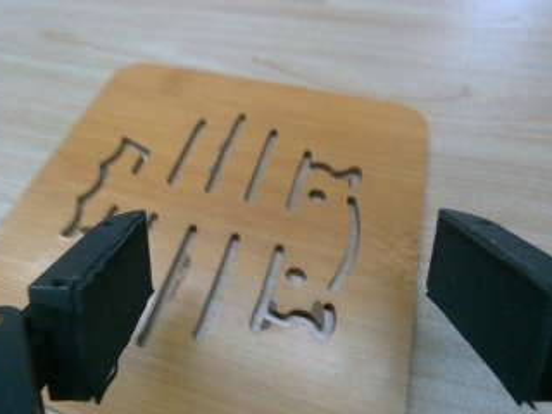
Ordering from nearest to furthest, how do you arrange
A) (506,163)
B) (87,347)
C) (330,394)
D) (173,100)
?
(87,347) < (330,394) < (506,163) < (173,100)

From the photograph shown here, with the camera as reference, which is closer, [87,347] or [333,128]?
[87,347]

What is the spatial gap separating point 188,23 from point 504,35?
0.523 feet

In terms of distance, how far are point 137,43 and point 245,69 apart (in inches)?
2.43

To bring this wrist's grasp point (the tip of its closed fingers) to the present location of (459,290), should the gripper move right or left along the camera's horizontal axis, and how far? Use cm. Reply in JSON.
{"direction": "right", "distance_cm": 3.7}

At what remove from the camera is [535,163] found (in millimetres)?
145

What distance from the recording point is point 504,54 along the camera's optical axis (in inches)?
7.08

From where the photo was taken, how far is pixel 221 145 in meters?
0.151

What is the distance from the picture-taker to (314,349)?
0.109 m

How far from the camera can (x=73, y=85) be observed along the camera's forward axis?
0.566 ft

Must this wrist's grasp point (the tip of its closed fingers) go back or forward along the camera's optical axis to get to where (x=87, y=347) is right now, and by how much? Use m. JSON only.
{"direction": "back", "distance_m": 0.051}

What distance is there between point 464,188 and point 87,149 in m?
0.147

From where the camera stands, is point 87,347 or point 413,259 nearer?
point 87,347

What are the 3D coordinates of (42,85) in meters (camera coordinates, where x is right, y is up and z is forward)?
(-0.112, 0.058, 0.173)

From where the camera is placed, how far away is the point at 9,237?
0.128 meters

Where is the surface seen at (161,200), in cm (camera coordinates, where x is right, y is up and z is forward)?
(-4.2, 0.2, 13.6)

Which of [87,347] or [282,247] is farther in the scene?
[282,247]

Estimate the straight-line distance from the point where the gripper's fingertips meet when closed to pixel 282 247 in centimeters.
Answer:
1.6

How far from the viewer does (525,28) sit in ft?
0.625

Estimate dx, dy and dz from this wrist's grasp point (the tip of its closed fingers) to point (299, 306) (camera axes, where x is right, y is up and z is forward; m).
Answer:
(0.004, -0.024, 0.003)

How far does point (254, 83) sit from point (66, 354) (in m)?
0.138

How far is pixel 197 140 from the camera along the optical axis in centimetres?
15.2

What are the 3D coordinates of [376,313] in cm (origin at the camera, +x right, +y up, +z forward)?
(3.0, -3.2, 11.4)

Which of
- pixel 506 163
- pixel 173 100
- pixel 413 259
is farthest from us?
pixel 173 100

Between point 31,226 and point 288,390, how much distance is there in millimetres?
105

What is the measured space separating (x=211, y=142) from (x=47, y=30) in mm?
129

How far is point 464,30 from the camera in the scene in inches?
7.49
